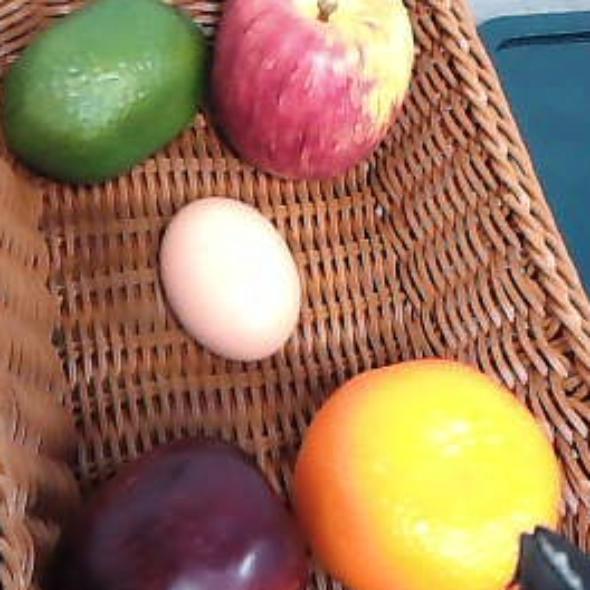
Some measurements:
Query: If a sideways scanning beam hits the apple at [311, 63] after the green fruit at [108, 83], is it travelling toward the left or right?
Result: Right.
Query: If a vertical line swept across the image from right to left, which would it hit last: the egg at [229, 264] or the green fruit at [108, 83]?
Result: The green fruit.
